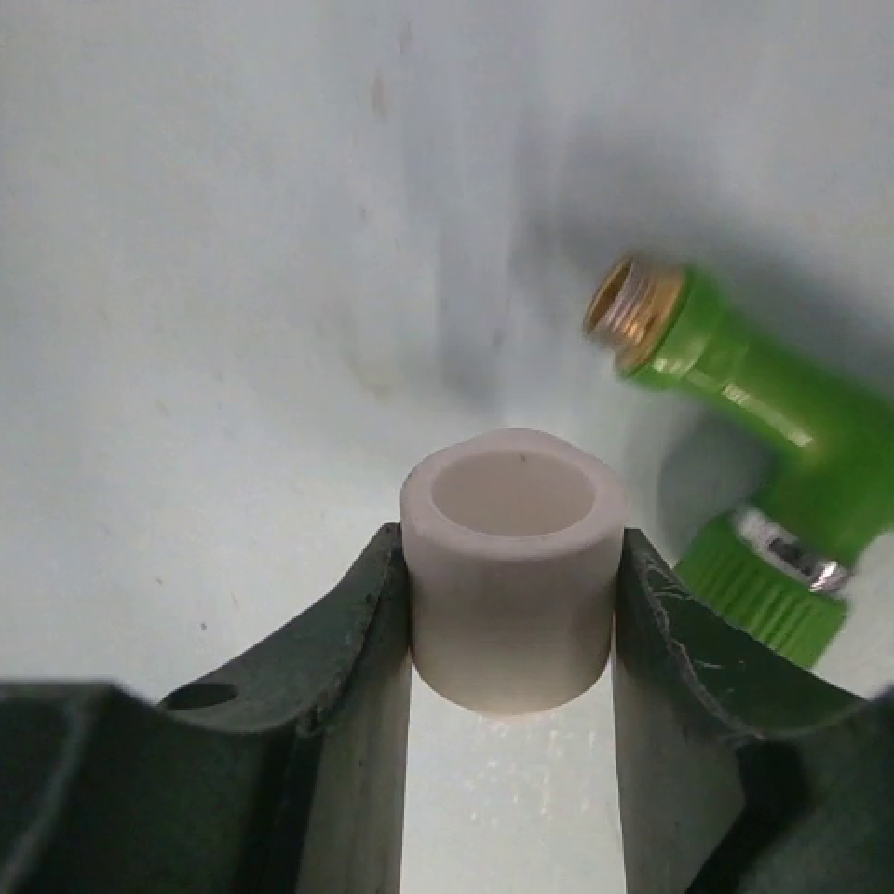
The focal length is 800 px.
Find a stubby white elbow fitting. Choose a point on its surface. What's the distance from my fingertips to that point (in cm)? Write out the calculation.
Where the fingertips would meet: pixel (519, 544), depth ≈ 14.9 cm
Stubby white elbow fitting: pixel (513, 501), depth ≈ 12.9 cm
Forward = object depth - fingertip depth = 12.9 - 14.9 = -2.0 cm
Right of the fingertips ≈ -0.1 cm
Down from the fingertips ≈ -0.9 cm
Distance = sqrt(forward^2 + right^2 + down^2) = sqrt((-2.0)^2 + (-0.1)^2 + (-0.9)^2) = 2.2 cm
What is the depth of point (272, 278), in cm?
17.5
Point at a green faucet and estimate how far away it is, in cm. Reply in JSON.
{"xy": [870, 479], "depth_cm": 17.1}
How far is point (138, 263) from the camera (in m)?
0.174
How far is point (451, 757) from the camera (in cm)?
23.6
